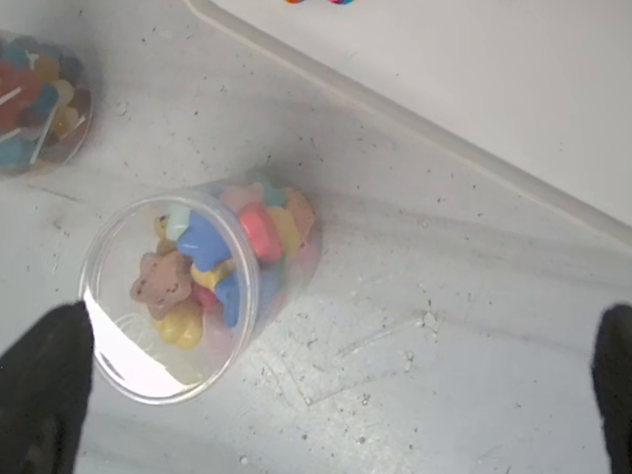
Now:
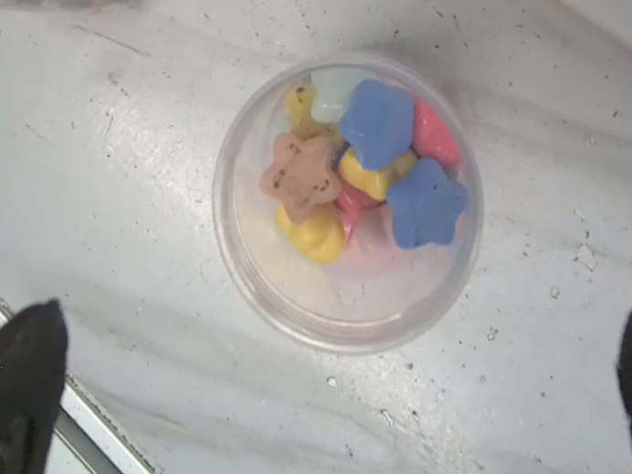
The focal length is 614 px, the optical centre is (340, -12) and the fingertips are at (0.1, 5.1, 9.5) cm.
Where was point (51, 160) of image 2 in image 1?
[13, 299]
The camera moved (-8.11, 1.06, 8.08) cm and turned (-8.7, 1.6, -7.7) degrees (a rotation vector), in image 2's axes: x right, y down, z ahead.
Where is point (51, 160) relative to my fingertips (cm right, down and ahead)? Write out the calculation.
Same point in image 1: (13, 299)
Lens distortion: small
With the camera's turn undone = (13, 299) rotated by (8.7, -1.6, 7.7) degrees = (-21, 149)
Shift in x = -21 - 51 = -72 px
Pixels from centre = -21 - 340 = -361 px
Depth = (focal length * move right - pixels from centre * move ahead) / shift = (614 * (-8.11) - (-361) * 8.08) / (-72) = (-4979.54 - (-2916.88)) / (-72) = -2062.66 / (-72) = 28.6 cm
Right of the camera: about -13.5 cm
Down from the camera: about 7.4 cm
Offset = (right, down, depth) - fingertips = (-13.5, 7.4, 28.6) - (0.1, 5.1, 9.5) = (-13.6, 2.3, 19.1) cm
Between the fingers? no
